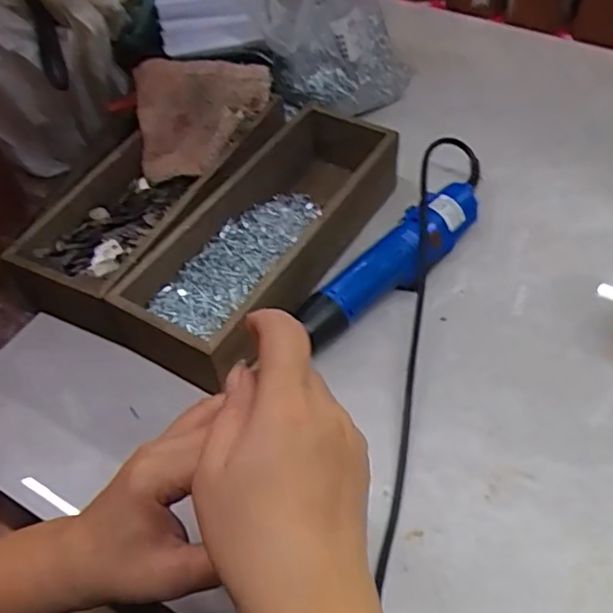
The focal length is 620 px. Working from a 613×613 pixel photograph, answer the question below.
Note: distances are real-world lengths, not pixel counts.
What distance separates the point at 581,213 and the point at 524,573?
0.347 m

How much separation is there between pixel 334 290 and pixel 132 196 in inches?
8.63

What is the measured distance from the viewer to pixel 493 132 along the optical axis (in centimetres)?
69.6

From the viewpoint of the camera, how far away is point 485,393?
46.3cm

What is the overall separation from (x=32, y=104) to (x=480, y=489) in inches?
19.81

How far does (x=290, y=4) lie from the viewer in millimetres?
631

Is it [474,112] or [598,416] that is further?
[474,112]

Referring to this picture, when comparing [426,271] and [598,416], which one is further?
[426,271]

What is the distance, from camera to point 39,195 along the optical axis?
0.652 metres

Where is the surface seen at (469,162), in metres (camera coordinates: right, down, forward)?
(0.156, -0.138, 0.593)

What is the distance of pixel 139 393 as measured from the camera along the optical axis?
0.483 metres

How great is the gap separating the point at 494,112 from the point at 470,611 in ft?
1.759

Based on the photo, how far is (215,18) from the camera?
610mm

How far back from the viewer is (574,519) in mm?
402

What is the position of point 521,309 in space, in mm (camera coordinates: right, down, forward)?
(178, 2, 512)

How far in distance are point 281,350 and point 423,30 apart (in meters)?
0.627

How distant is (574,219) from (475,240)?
100 millimetres

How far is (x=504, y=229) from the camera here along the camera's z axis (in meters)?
0.573

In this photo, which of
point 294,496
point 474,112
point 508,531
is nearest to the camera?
point 294,496

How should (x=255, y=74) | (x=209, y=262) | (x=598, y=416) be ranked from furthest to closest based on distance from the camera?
(x=255, y=74)
(x=209, y=262)
(x=598, y=416)

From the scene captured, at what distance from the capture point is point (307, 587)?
0.686ft

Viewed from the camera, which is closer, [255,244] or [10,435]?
[10,435]

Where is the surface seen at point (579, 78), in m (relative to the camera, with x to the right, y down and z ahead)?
(0.315, -0.263, 0.710)
